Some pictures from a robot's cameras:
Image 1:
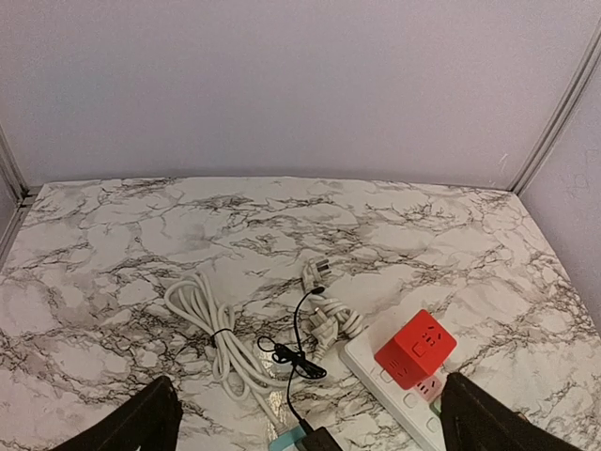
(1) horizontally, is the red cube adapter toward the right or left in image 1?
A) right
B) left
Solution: A)
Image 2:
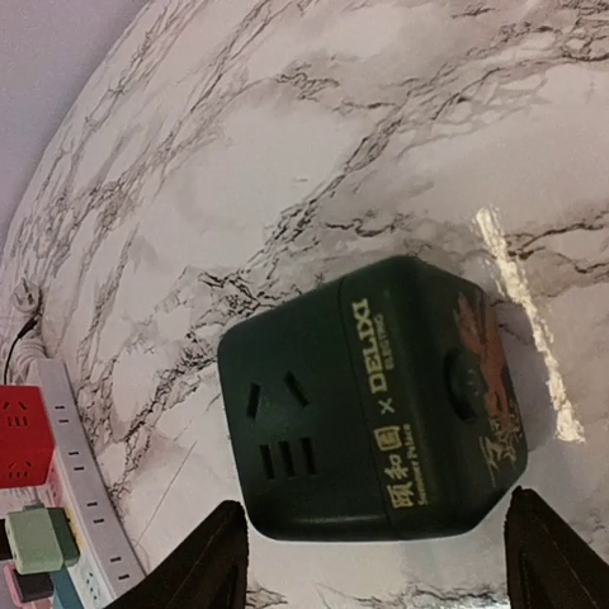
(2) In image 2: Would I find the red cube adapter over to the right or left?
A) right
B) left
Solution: B)
